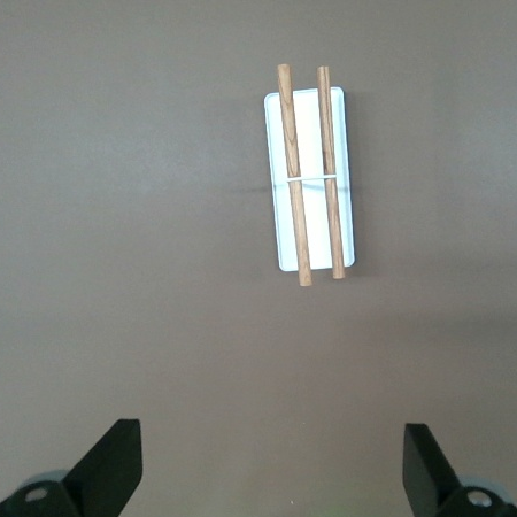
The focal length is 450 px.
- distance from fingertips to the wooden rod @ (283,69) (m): 0.42
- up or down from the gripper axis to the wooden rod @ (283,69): up
